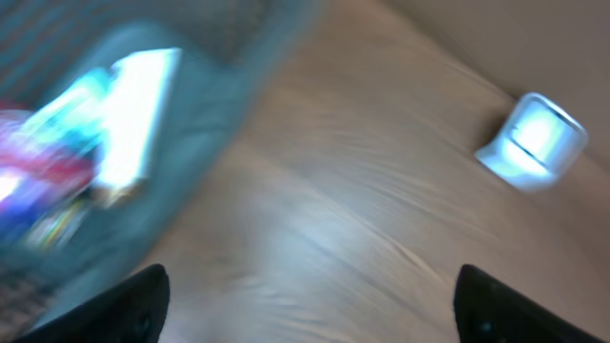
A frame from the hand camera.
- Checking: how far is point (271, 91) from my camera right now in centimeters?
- 51.4 cm
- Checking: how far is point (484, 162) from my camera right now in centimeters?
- 55.9 cm
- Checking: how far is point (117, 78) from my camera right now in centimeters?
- 42.5 cm
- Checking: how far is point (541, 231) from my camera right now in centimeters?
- 57.1 cm
